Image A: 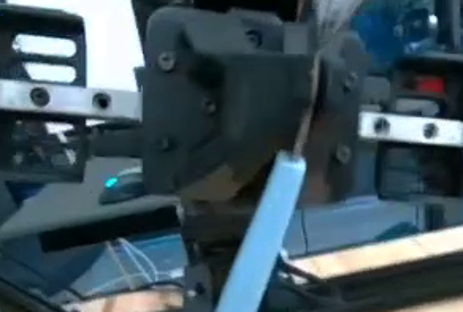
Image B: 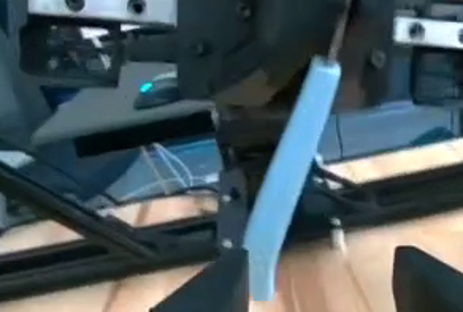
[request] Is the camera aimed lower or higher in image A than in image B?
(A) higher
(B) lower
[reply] (A)
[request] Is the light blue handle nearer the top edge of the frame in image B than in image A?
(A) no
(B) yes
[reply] (B)
